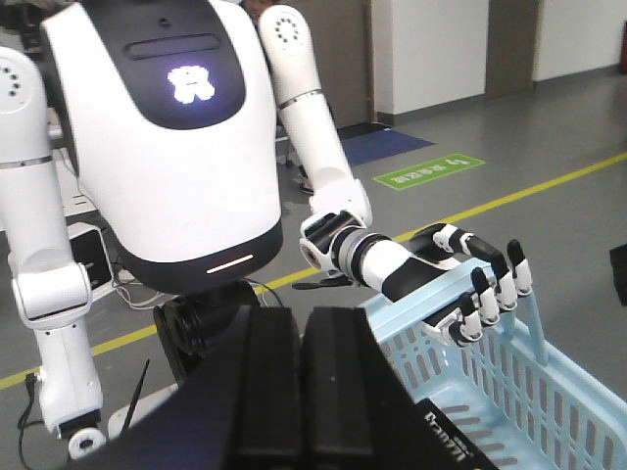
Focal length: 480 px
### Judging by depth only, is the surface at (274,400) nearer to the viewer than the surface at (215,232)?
Yes.

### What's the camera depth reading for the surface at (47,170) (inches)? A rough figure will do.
Approximately 26 inches.

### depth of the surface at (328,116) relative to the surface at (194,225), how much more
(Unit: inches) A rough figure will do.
Approximately 5 inches.

